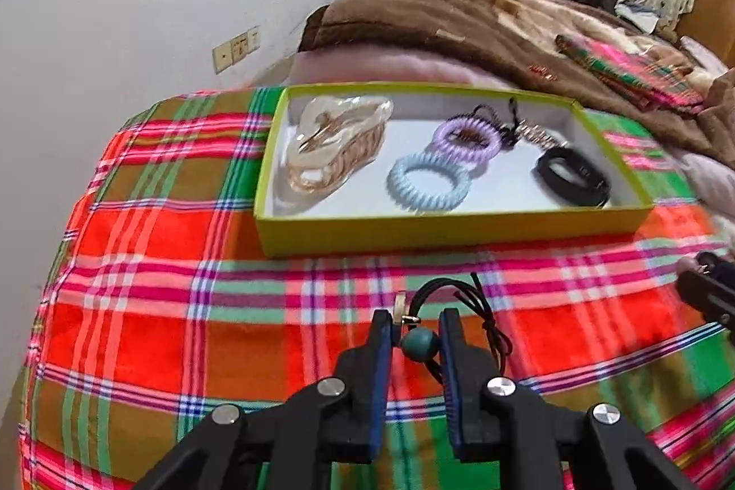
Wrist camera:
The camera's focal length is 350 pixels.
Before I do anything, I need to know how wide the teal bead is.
Around 1.2 centimeters
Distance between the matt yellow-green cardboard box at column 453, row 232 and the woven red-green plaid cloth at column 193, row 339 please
Around 15.6 centimeters
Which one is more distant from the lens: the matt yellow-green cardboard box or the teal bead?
The matt yellow-green cardboard box
